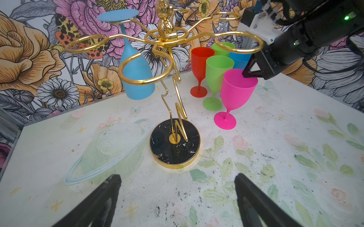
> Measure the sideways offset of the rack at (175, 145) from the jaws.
Left 0.2cm.
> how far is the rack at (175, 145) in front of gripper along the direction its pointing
~23.0cm.
